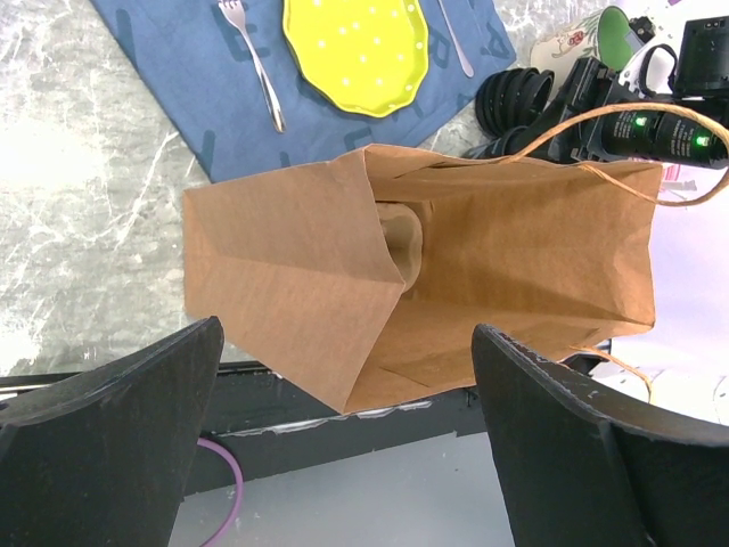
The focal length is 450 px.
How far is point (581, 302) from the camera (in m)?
0.352
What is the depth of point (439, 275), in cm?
50.3
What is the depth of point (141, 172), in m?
0.412
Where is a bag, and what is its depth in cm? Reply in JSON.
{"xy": [456, 274], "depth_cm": 47.9}
